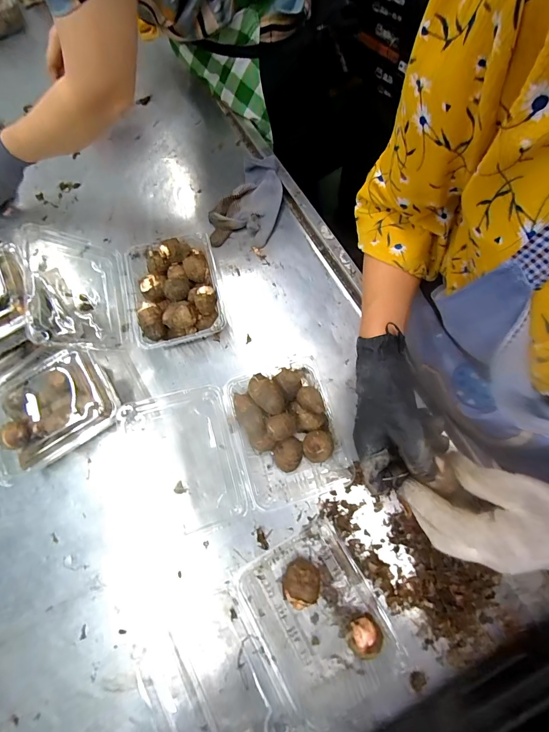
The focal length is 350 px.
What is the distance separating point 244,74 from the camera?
1.848 ft

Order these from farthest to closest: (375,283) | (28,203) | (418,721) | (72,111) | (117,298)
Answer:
1. (28,203)
2. (117,298)
3. (72,111)
4. (418,721)
5. (375,283)

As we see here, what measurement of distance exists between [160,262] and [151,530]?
1.264 ft

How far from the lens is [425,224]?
1.128ft

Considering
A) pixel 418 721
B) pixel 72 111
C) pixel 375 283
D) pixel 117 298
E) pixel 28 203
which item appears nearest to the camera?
pixel 375 283

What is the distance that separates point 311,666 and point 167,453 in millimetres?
312

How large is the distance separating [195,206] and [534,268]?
22.21 inches

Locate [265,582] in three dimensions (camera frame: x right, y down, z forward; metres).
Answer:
(-0.012, 0.271, 0.466)

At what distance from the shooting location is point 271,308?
1.837ft

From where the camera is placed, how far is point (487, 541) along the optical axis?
268 mm

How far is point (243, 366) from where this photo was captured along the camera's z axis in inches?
20.99

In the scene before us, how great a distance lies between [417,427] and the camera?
0.936 feet

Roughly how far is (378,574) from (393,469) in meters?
0.213

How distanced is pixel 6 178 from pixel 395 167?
0.651 m

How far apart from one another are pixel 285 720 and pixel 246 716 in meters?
0.057

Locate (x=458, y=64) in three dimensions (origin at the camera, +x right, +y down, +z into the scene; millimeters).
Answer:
(109, -179, 195)

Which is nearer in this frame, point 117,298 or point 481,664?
point 481,664

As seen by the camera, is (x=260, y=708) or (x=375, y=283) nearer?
(x=375, y=283)

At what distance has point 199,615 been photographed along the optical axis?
46.0cm

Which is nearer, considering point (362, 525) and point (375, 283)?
point (375, 283)

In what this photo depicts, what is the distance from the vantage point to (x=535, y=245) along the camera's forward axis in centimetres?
21.4

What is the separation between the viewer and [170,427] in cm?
51.7

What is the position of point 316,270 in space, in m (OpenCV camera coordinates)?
(0.069, -0.158, 0.563)
